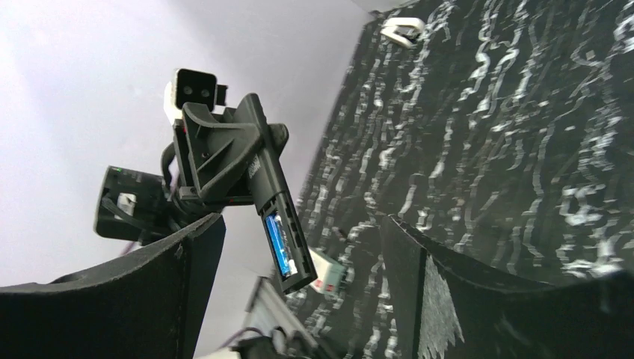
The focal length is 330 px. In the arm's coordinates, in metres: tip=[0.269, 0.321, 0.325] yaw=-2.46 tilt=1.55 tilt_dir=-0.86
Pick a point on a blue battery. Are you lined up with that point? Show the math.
Blue battery: pixel (274, 228)
Where the gripper would land if lowered vertically: (588, 320)
Gap right in the picture ≈ -0.064 m
Gap up in the picture ≈ 0.034 m
Picture right, in the arm's axes = (cos(yaw), sin(yaw)) = (cos(-2.46), sin(-2.46)) = (-0.777, -0.630)
Picture up, in the arm's axes = (-sin(yaw), cos(yaw)) = (0.630, -0.777)
Move = gap right × picture right + gap up × picture up = -0.064 × (-0.777, -0.630) + 0.034 × (0.630, -0.777) = (0.071, 0.014) m
Target = tip + move = (0.269, 0.321) + (0.071, 0.014) = (0.340, 0.335) m
Distance to move = √(0.071² + 0.014²) = 0.072 m
Lined up (within 0.02 m)? 0.072 ≥ 0.02, so no
